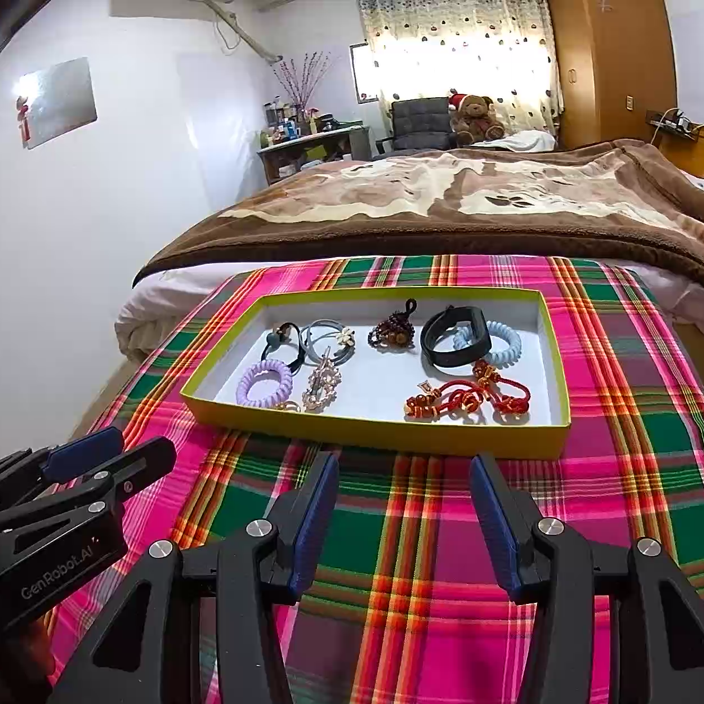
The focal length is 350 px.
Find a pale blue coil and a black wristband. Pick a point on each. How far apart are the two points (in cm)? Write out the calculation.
Pale blue coil: at (508, 356), depth ≈ 25.4 cm
Black wristband: at (446, 359), depth ≈ 24.9 cm
Gap in the image plane ≈ 4.9 cm
Depth gap = 25.4 − 24.9 = 0.5 cm
Straight-line distance = √(gap in the image plane² + depth gap²) = √(4.9² + 0.5²) = 4.9 cm
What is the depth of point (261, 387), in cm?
27.2
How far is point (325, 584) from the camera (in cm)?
15.4
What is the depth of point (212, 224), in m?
0.77
